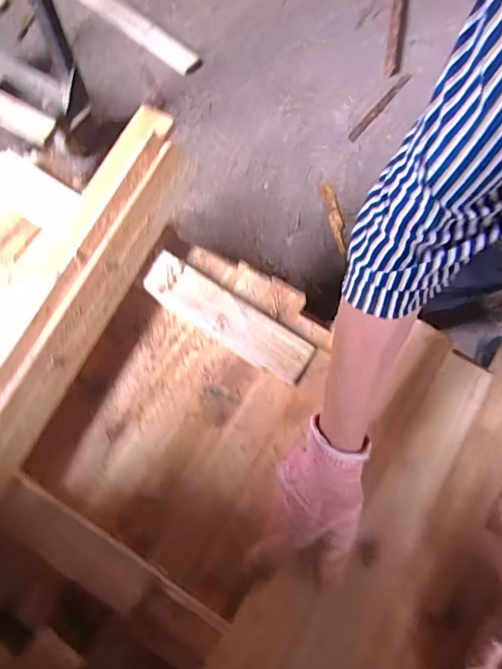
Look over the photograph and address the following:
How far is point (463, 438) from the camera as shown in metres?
0.54

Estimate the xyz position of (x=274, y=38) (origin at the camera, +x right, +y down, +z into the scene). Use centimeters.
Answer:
(6.1, -77.5, 125.3)

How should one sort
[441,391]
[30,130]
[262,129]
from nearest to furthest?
[441,391], [30,130], [262,129]

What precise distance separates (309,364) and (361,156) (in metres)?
0.81

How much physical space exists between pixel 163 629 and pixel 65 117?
3.347 feet

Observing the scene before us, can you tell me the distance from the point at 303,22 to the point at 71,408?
122.3 centimetres

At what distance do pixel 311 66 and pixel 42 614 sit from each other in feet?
4.24

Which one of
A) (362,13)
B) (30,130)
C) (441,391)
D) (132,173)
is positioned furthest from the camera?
(362,13)

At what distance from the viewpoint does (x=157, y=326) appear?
634mm

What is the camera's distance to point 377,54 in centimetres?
130.6

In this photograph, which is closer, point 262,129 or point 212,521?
point 212,521

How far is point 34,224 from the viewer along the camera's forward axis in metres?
0.66

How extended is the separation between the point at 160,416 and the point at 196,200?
2.225ft

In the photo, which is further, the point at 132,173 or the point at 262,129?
the point at 262,129

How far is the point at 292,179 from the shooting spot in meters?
1.18

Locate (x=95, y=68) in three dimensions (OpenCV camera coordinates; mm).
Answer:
(-416, -709, 1252)

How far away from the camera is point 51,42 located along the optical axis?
94.2 centimetres

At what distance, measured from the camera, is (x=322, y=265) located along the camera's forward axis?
1.14 m

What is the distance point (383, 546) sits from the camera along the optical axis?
51.1cm

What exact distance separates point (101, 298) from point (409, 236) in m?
0.36

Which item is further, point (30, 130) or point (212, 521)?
point (30, 130)

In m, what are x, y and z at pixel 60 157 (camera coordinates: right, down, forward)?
(-0.446, -0.414, 1.105)

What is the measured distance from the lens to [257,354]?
0.59m
